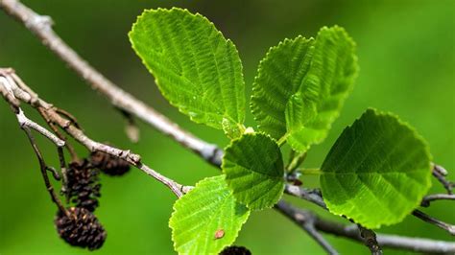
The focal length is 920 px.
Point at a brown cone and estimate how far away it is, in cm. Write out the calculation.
Position in the image: (81, 228)
Edge pixels: (57, 216), (104, 242)
Apparent span = √((104 - 57)² + (242 - 216)²) = 54 px
Physical span ≈ 1.6 cm
Depth = focal length × physical span / apparent span = 920 × 1.6 / 54 = 27.3 cm
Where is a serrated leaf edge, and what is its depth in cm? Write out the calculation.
Position in the image: (157, 80)
Edge pixels: (146, 10), (238, 124)
Apparent span = √((238 - 146)² + (124 - 10)²) = 146 px
Physical span ≈ 3.7 cm
Depth = focal length × physical span / apparent span = 920 × 3.7 / 146 = 23.3 cm
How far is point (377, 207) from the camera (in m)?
0.210
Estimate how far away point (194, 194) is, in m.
0.228
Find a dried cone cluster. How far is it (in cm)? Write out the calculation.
Position in the image: (83, 184)
Edge pixels: (79, 161), (90, 211)
Apparent span = √((90 - 79)² + (211 - 161)²) = 51 px
Physical span ≈ 1.5 cm
Depth = focal length × physical span / apparent span = 920 × 1.5 / 51 = 27.1 cm
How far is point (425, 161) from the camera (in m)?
0.203
